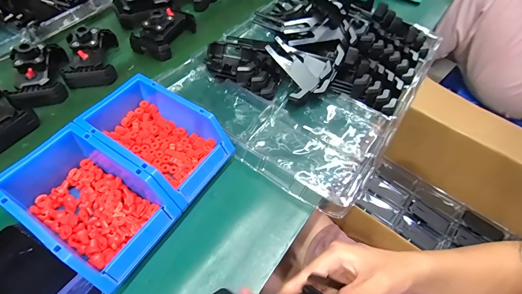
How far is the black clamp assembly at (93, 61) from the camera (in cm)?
55.3
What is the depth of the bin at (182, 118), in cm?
41.9
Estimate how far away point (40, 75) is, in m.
0.488
